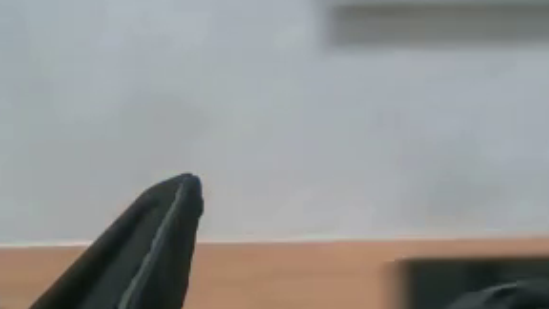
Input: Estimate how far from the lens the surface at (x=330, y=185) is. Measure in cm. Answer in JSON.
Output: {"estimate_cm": 94.1}
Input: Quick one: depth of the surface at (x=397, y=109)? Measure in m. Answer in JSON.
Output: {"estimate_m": 0.886}
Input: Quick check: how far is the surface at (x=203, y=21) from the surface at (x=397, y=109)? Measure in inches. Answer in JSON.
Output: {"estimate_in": 11.3}
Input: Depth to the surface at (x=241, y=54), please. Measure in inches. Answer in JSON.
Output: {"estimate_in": 35.0}
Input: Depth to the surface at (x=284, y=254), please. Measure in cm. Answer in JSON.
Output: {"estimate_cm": 93.7}
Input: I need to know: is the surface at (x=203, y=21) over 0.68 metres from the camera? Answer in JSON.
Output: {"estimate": true}
